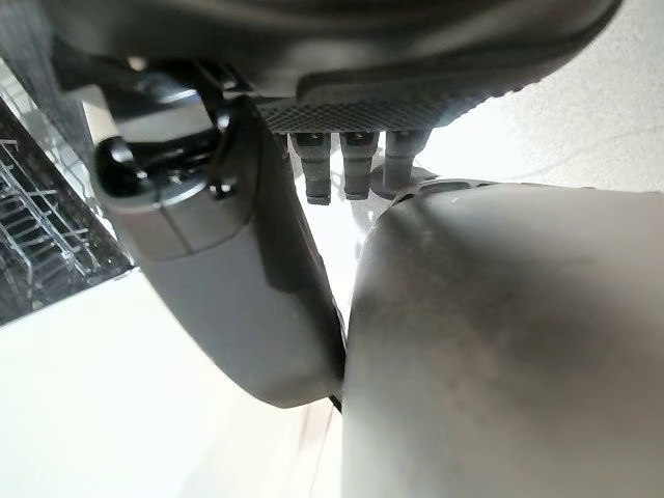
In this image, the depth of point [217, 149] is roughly 2 in.
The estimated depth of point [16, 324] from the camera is 14 in.
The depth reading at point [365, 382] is 3 in.
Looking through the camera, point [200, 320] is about 3 in away.
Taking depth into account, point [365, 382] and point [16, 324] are 19 in apart.
